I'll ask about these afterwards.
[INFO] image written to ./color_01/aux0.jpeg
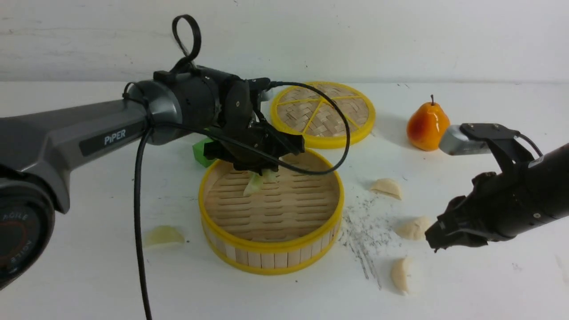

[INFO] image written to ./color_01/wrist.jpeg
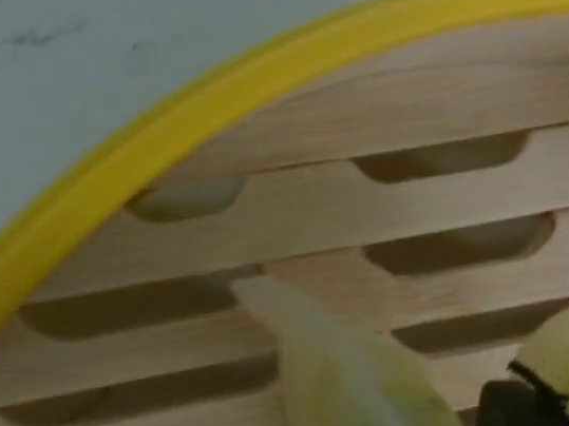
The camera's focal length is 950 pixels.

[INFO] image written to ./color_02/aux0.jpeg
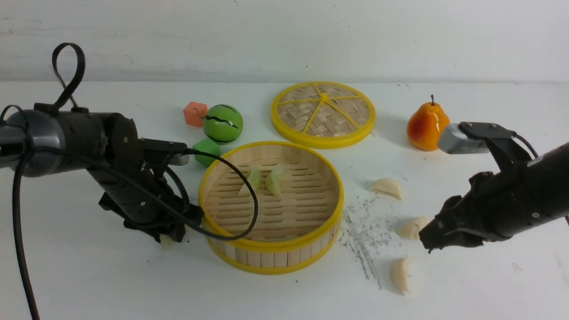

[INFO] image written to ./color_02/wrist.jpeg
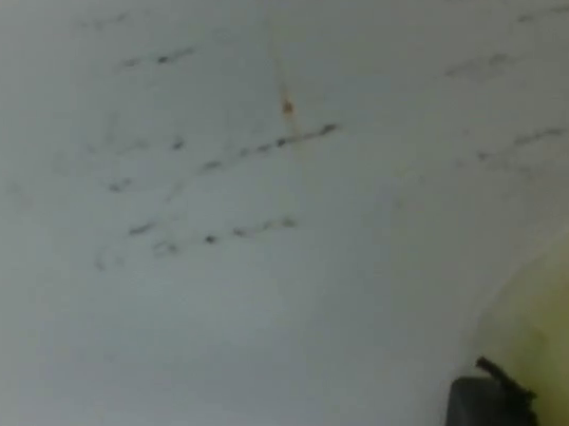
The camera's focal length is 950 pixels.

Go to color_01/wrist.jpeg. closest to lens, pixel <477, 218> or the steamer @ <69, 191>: The steamer @ <69, 191>.
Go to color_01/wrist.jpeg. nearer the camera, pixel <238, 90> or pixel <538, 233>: Pixel <238, 90>.
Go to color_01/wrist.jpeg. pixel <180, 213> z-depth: 14.7 cm.
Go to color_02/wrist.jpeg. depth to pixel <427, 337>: 12.6 cm.
